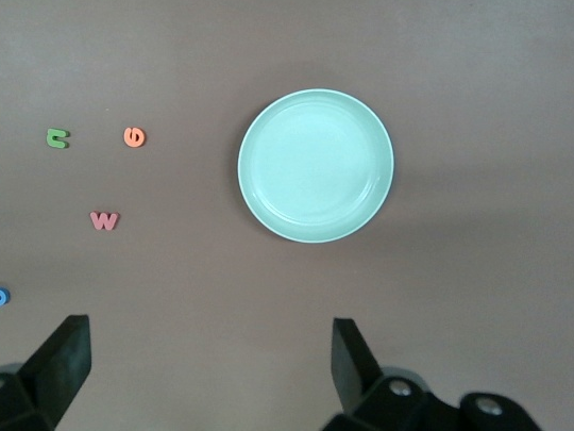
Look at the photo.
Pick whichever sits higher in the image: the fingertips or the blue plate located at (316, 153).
The blue plate located at (316, 153) is higher in the image.
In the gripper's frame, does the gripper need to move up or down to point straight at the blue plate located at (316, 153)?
The gripper should go up.
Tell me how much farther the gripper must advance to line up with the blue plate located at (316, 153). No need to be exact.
38 centimetres along the approach axis.
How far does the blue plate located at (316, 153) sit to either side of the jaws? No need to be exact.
Something like 11 centimetres right.
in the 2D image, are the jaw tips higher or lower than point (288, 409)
The jaw tips are higher in the 2D image.
